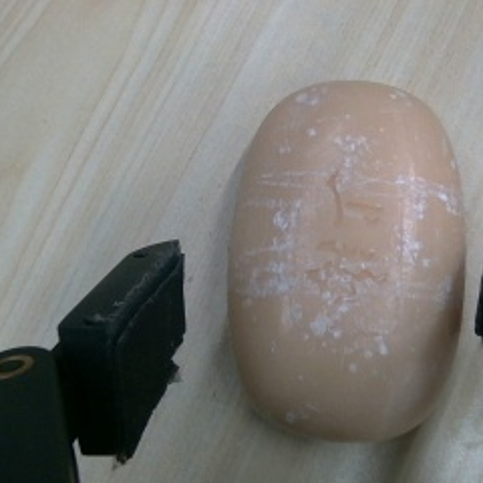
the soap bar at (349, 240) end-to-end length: 0.09 m
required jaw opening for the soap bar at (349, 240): 0.06 m
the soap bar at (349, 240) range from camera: 0.10 m
